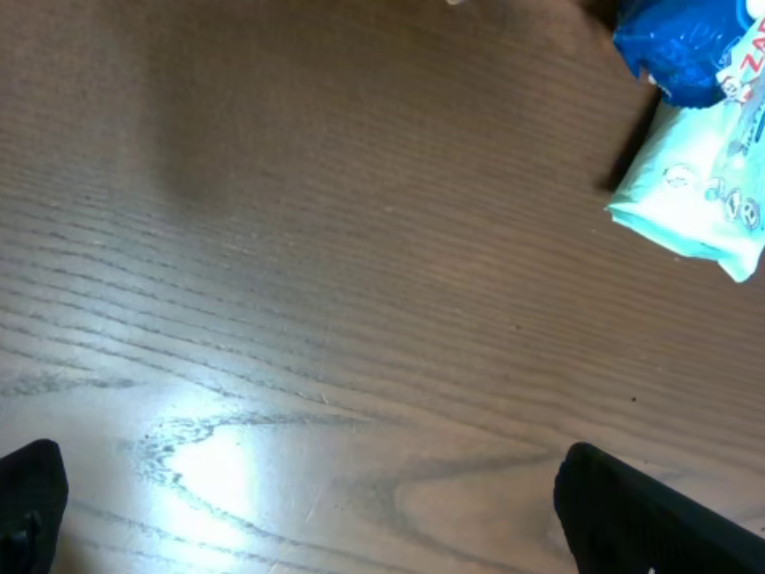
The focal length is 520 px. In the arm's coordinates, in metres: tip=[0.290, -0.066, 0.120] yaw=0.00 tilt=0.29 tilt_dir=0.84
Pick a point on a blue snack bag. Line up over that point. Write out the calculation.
Blue snack bag: at (698, 193)
Going straight down, the gripper lands at: (245, 294)
Gap right in the image ≈ 0.185 m
Gap up in the image ≈ 0.045 m
Image right, in the arm's axes = (cos(yaw), sin(yaw)) = (cos(0.00), sin(0.00)) = (1.000, 0.000)
Image up, in the arm's axes = (-sin(yaw), cos(yaw)) = (0.000, 1.000)
Move = gap right × image right + gap up × image up = 0.185 × (1.000, 0.000) + 0.045 × (0.000, 1.000) = (0.185, 0.045) m
New position = tip + move = (0.290, -0.066) + (0.185, 0.045) = (0.475, -0.021) m
Distance to move = √(0.185² + 0.045²) = 0.190 m
Lined up before moving (within 0.02 m)? 0.190 ≥ 0.02, so no
